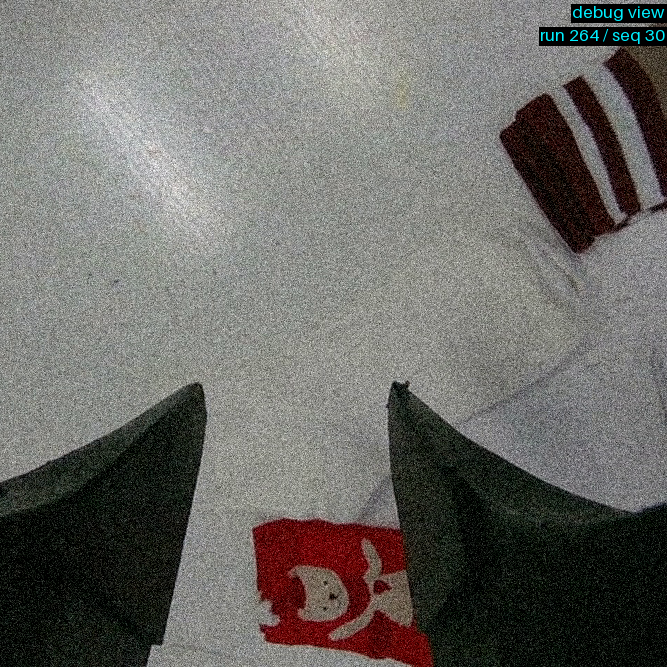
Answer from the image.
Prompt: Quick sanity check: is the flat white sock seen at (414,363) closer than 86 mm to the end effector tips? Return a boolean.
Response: False

